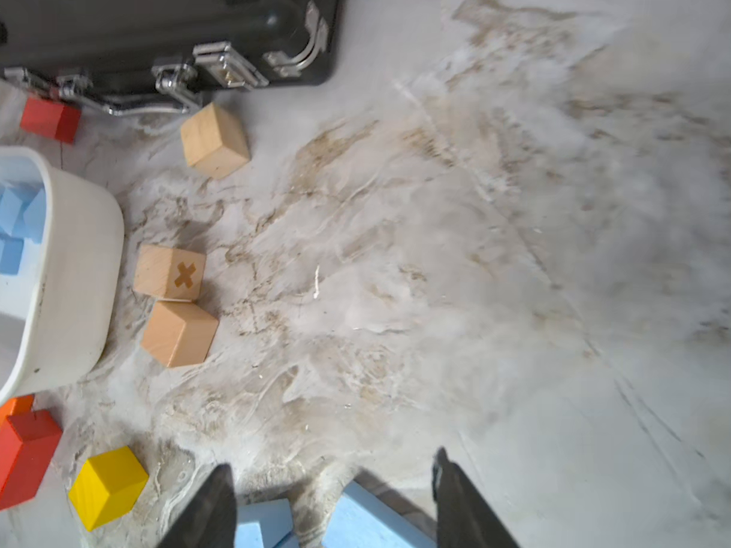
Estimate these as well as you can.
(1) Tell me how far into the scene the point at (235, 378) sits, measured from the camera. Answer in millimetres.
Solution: Maybe 252mm.
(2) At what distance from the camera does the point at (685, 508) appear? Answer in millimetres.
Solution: That's 173mm.
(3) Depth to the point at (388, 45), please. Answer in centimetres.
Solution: Somewhere near 23.5cm.
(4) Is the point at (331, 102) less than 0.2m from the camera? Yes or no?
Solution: No
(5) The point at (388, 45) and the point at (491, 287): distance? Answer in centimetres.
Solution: ~14.4cm
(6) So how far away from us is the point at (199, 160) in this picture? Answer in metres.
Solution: It's 0.242m away.
